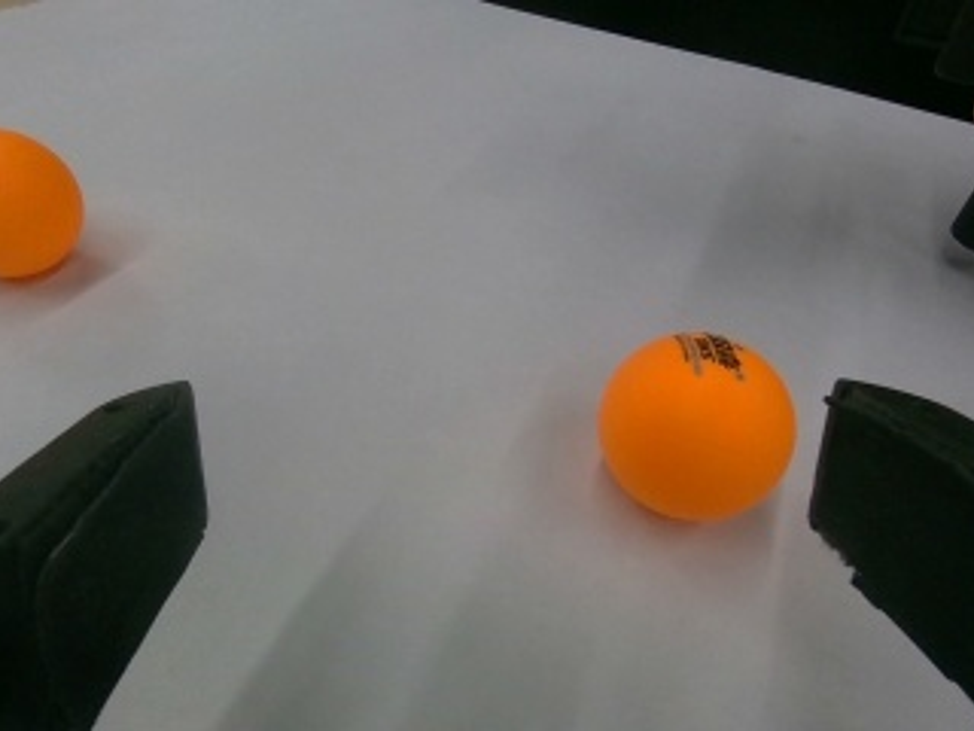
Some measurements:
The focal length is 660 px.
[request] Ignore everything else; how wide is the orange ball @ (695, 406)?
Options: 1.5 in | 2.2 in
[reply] 1.5 in
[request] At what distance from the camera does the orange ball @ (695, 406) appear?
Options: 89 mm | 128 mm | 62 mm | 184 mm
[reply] 128 mm
